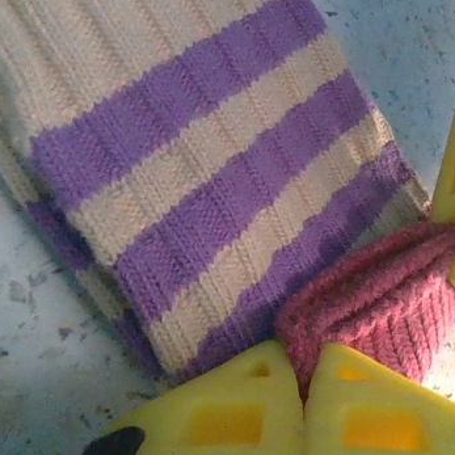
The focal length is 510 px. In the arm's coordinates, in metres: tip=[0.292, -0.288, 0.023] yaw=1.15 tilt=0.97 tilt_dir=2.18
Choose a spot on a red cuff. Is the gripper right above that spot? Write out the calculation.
Red cuff: at (375, 302)
Where the gripper would land: (265, 374)
Error right in the image: about 0.010 m
Error up in the image: about 0.013 m
Image right, in the arm's axes = (cos(yaw), sin(yaw)) = (cos(1.15), sin(1.15)) = (0.408, 0.913)
Image up, in the arm's axes = (-sin(yaw), cos(yaw)) = (-0.913, 0.408)
Move = error right * image right + error up * image up = 0.010 * (0.408, 0.913) + 0.013 * (-0.913, 0.408) = (-0.008, 0.014) m
Target = tip + move = (0.292, -0.288) + (-0.008, 0.014) = (0.284, -0.274) m
Distance to move = sqrt((-0.008)^2 + 0.014^2) = 0.016 m
Lined up (within 0.02 m)? 0.016 < 0.02, so yes
